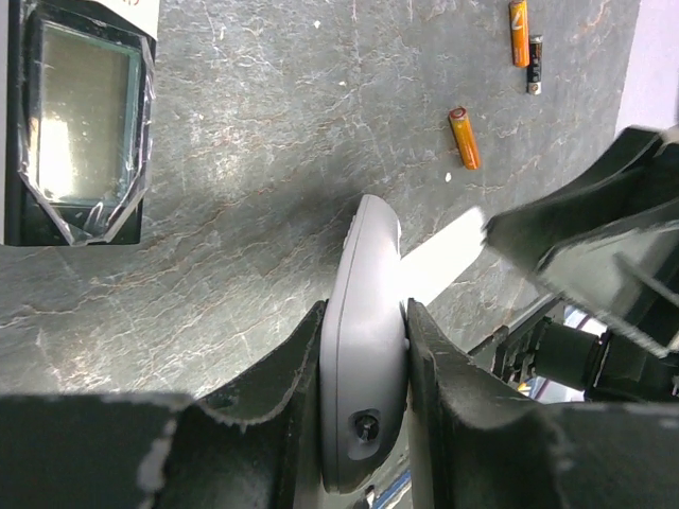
Query: Which is nearer in depth, the spot at (x=582, y=303) or the spot at (x=543, y=368)?
Result: Of the two, the spot at (x=582, y=303) and the spot at (x=543, y=368), the one nearest the camera is the spot at (x=582, y=303).
Query: Estimate the camera's range to the spot at (x=129, y=164). A rough figure will do.
Result: The z-distance from the camera to the spot at (x=129, y=164) is 115 mm.
Query: Tell me by how much the spot at (x=285, y=175) is farther from the camera than the spot at (x=448, y=383). A rough figure will do.
Result: Subtracting the depth of the spot at (x=448, y=383) from that of the spot at (x=285, y=175) gives 103 mm.
Query: Camera-to-spot at (x=612, y=290) range? A rough figure will do.
Result: In this image, the depth of the spot at (x=612, y=290) is roughly 183 mm.
Query: depth from camera for the spot at (x=501, y=278)
A rough figure will do.
Result: The z-distance from the camera to the spot at (x=501, y=278) is 394 mm.
Query: I'm wondering how far the spot at (x=612, y=290) is from the spot at (x=543, y=368). A rough figure will do.
Result: A string stretched from the spot at (x=543, y=368) to the spot at (x=612, y=290) would measure 319 mm.
Query: Now find how far the spot at (x=501, y=278) is from the spot at (x=448, y=383). A rough figure will do.
Result: The distance of the spot at (x=448, y=383) from the spot at (x=501, y=278) is about 335 mm.
